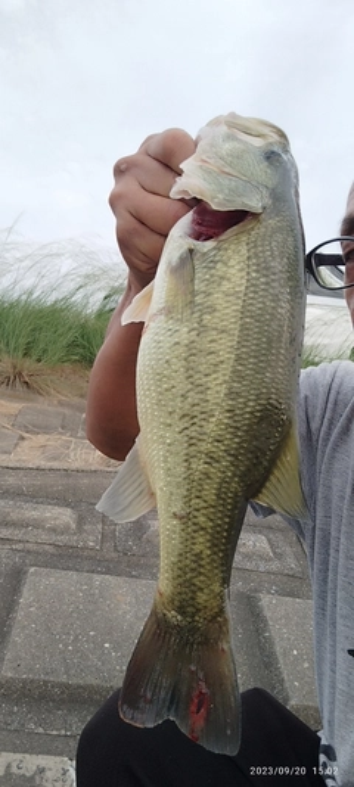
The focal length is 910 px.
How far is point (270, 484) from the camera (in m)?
0.642
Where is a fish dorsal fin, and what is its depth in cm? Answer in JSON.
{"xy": [285, 482], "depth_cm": 63.8}
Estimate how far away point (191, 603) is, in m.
0.644
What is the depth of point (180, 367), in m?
0.634
